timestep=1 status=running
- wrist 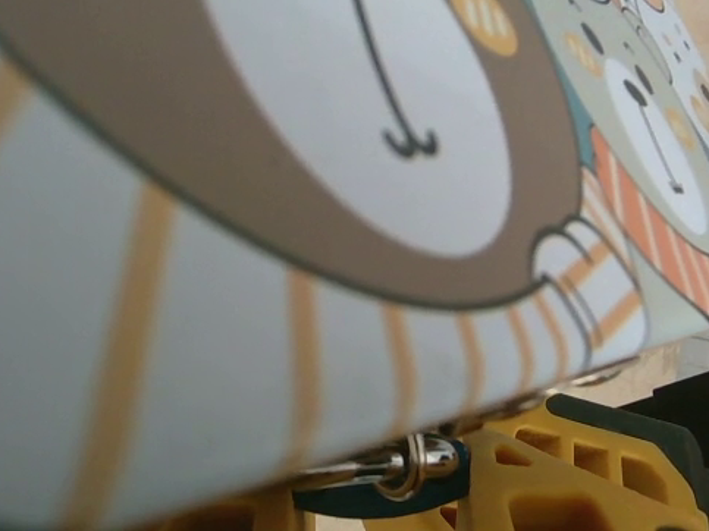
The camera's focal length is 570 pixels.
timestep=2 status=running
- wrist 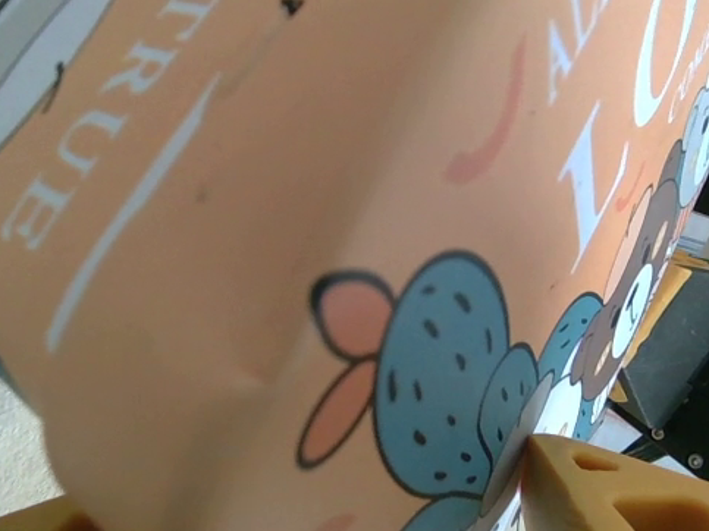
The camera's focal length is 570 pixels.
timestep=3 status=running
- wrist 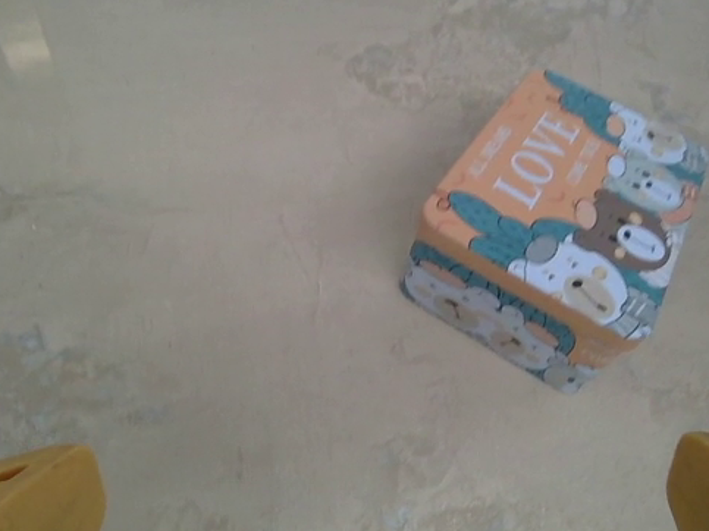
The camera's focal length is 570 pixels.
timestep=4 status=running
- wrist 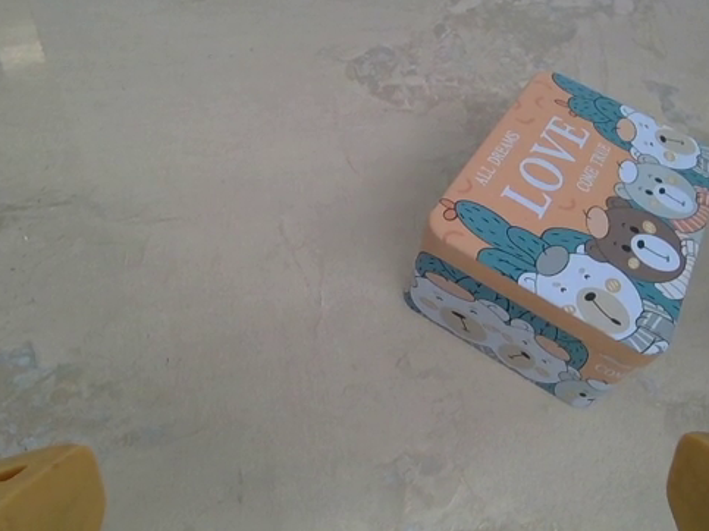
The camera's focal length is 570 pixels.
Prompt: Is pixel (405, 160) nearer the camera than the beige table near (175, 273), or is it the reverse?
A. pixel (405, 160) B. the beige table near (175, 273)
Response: B

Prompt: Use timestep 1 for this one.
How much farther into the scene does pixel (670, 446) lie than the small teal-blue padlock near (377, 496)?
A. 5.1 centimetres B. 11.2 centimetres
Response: A

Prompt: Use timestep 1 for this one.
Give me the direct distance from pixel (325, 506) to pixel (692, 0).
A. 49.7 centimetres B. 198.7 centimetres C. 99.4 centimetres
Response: A

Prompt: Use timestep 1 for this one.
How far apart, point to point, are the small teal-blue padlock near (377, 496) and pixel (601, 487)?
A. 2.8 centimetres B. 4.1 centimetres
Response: A

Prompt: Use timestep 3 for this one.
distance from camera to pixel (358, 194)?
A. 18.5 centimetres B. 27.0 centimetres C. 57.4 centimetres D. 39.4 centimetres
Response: D

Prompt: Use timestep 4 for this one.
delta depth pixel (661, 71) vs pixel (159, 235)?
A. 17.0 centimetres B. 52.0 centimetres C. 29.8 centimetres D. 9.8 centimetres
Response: A

